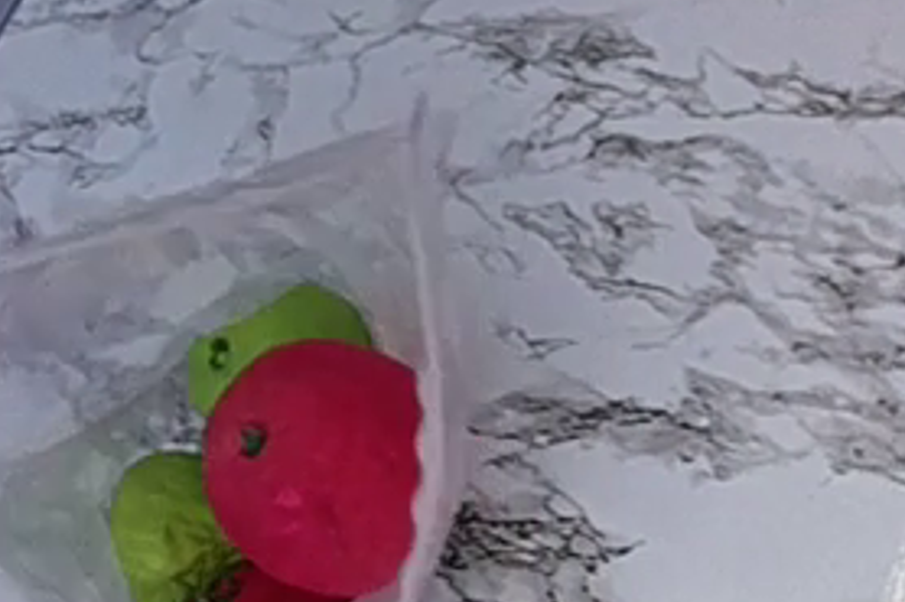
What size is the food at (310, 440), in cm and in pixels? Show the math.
True size ~ 7.4 cm
Edges: (310, 343), (310, 590)
Size in the image = 590 - 343 = 247 px
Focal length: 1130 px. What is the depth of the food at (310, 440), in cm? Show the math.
Distance = focal length * true size / size in the image = 1130 * 7.4 / 247 = 33.9 cm
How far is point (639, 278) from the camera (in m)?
0.451
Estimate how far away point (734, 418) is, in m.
0.407
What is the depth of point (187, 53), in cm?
64.3
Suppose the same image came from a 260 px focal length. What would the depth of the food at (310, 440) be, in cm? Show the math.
Distance = focal length * true size / size in the image = 260 * 7.4 / 247 = 7.8 cm
